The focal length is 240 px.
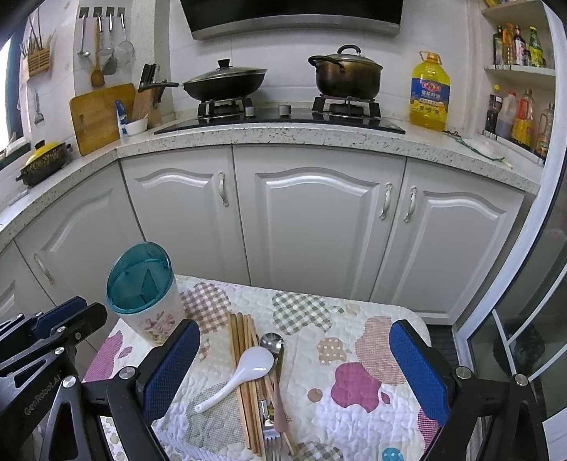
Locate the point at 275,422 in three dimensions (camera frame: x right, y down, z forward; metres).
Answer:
(-0.012, 0.239, 0.227)

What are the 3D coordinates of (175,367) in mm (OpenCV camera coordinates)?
(-45, 55, 78)

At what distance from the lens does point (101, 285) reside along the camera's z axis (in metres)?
0.632

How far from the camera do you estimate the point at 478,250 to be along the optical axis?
585 mm

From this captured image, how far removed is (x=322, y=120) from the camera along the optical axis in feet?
1.864

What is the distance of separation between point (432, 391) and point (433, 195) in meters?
0.614

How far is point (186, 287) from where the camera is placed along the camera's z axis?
1.477 feet

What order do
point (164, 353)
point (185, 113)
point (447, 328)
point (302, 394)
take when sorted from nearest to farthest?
point (164, 353), point (302, 394), point (447, 328), point (185, 113)

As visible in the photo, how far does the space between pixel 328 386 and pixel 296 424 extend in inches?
2.91

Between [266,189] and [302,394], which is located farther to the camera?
[266,189]

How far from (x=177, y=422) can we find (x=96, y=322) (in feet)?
0.723

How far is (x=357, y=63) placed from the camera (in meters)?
0.567

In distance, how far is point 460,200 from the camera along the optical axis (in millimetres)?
524

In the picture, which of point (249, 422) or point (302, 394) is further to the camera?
point (302, 394)

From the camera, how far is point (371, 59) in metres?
0.782

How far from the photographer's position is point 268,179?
24.69 inches

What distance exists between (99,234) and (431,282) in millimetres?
1152

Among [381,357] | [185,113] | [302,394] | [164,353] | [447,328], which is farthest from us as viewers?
[185,113]

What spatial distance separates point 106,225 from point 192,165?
14.95 inches

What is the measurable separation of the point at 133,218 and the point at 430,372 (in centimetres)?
97.2

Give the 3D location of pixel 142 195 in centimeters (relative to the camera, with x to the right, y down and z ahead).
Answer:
(-50.1, -13.8, 73.5)

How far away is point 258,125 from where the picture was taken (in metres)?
0.549

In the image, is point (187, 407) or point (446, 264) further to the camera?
point (446, 264)
